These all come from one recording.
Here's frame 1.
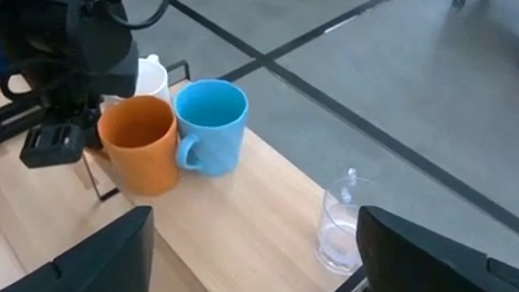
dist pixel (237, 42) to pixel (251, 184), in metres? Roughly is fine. Measured in 3D, the distance from pixel (237, 42) to pixel (251, 184) is 2.1 metres.
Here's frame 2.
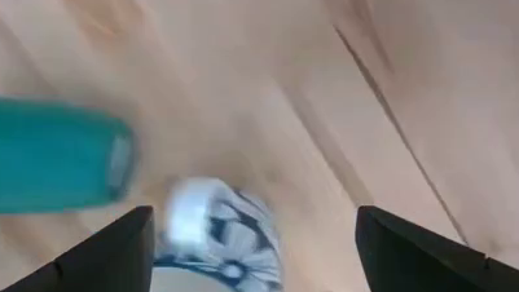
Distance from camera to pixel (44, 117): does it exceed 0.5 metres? No.
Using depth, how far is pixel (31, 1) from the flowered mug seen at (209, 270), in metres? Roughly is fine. The distance separating pixel (31, 1) and the flowered mug seen at (209, 270) is roughly 0.2 metres.
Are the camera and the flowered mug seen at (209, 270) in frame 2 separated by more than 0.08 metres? Yes.
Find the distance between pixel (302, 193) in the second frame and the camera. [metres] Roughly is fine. Looking through the camera, pixel (302, 193) in the second frame is about 0.3 metres away.
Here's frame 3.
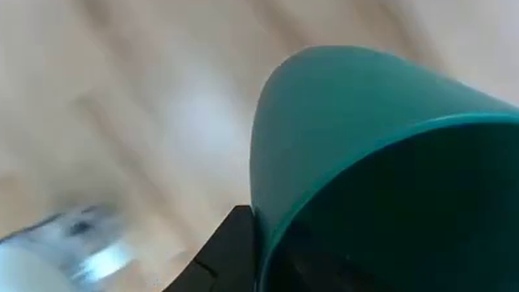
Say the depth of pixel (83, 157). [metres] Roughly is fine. The camera sees pixel (83, 157) at a depth of 0.3 metres.
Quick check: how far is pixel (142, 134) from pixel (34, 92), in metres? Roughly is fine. The actual distance between pixel (142, 134) and pixel (34, 92) is close to 0.1 metres.
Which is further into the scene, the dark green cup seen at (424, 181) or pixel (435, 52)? Checking the dark green cup seen at (424, 181) against pixel (435, 52), the farther from the camera turns out to be pixel (435, 52).
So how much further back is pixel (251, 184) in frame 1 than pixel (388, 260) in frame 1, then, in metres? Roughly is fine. The depth offset of pixel (251, 184) in frame 1 relative to pixel (388, 260) in frame 1 is 0.4 metres.
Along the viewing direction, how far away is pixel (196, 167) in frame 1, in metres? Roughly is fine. Relative to the camera, pixel (196, 167) in frame 1 sits at a depth of 0.5 metres.
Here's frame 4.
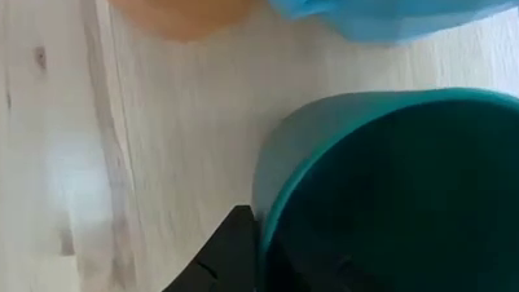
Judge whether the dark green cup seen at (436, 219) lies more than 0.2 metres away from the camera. No.
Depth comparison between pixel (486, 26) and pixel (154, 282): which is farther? In terms of distance to the camera, between pixel (486, 26) and pixel (154, 282) the larger belongs to pixel (154, 282).
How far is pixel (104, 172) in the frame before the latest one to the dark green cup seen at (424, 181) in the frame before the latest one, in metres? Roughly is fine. The real-world distance between pixel (104, 172) in the frame before the latest one and the dark green cup seen at (424, 181) in the frame before the latest one is approximately 0.3 metres.
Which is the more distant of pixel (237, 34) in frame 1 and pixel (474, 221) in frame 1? Comparing pixel (474, 221) in frame 1 and pixel (237, 34) in frame 1, the more distant object is pixel (237, 34) in frame 1.
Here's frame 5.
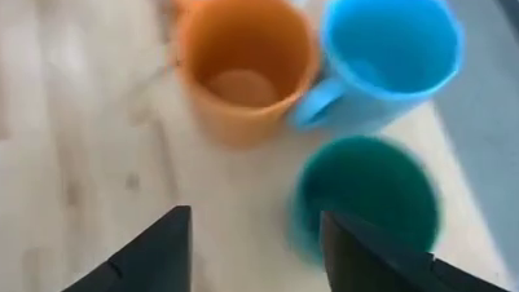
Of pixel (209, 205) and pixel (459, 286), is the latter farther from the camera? No.
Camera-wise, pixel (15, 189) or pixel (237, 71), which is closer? Between pixel (15, 189) and pixel (237, 71), the one that comes first in depth is pixel (237, 71).
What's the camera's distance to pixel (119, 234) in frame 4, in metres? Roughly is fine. The distance between the lens and pixel (119, 234) in frame 4 is 0.3 metres.
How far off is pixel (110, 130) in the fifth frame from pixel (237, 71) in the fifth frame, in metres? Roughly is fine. The distance separating pixel (237, 71) in the fifth frame and pixel (110, 130) in the fifth frame is roughly 0.2 metres.
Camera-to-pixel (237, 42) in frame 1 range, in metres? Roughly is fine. The range from the camera to pixel (237, 42) in frame 1 is 2.5 metres.
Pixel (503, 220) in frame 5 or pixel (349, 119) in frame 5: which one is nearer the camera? From the camera's viewpoint, the closer of pixel (503, 220) in frame 5 and pixel (349, 119) in frame 5 is pixel (349, 119) in frame 5.
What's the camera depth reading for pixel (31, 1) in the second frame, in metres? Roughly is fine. From the lens, pixel (31, 1) in the second frame is about 0.3 metres away.
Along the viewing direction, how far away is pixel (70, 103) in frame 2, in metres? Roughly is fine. The depth of pixel (70, 103) in frame 2 is 0.3 metres.
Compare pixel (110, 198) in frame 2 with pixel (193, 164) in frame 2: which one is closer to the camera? Of pixel (110, 198) in frame 2 and pixel (193, 164) in frame 2, the lower depth value goes to pixel (110, 198) in frame 2.
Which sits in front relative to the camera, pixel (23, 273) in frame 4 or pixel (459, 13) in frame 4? Depth-wise, of pixel (23, 273) in frame 4 and pixel (459, 13) in frame 4, the nearer is pixel (459, 13) in frame 4.
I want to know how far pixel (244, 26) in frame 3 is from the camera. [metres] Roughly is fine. Along the camera's viewing axis, pixel (244, 26) in frame 3 is 0.3 metres out.
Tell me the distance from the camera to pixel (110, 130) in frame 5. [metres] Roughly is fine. Measured from the camera, pixel (110, 130) in frame 5 is 0.5 metres away.
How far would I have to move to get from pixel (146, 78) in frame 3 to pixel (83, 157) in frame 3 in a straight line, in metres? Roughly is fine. As the crow flies, pixel (146, 78) in frame 3 to pixel (83, 157) in frame 3 is 0.1 metres.
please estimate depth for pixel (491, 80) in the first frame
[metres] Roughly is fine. The depth of pixel (491, 80) in the first frame is 2.4 metres.
